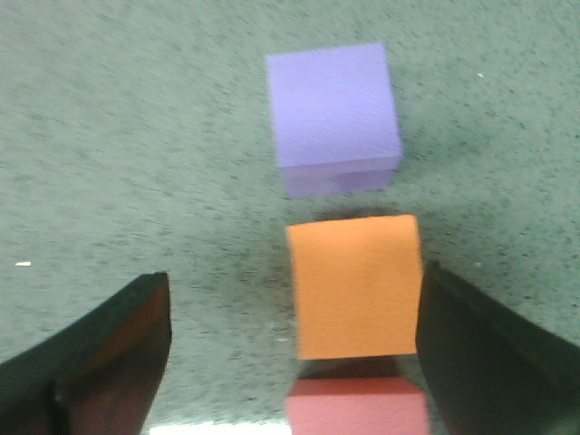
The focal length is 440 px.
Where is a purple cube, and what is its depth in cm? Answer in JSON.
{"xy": [339, 145], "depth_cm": 21.7}
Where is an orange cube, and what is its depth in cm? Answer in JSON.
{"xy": [357, 266], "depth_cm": 19.8}
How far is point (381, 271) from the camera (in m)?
0.197
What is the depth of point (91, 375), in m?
0.074
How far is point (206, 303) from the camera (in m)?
0.260
